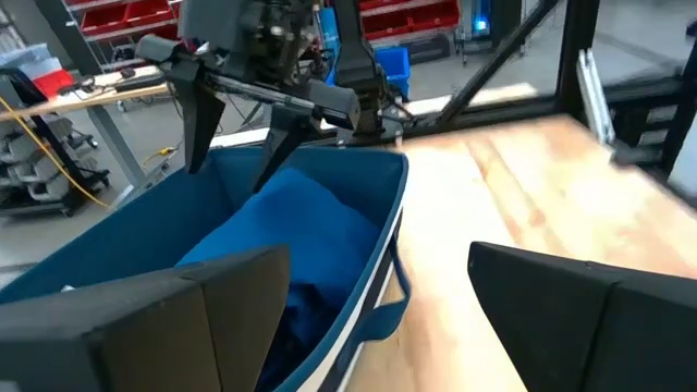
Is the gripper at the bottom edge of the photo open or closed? It is open.
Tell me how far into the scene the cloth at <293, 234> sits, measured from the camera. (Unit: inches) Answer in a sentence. It's roughly 11.8 in from the lens.
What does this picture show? A robot workspace with a wooden table, a blue fabric bin holding blue cloth, another robot arm above the bin, and shelves with red bins in the background.
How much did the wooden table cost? Can't tell from the photo.
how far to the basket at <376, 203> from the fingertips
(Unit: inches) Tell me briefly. About 10.4 in straight-line.
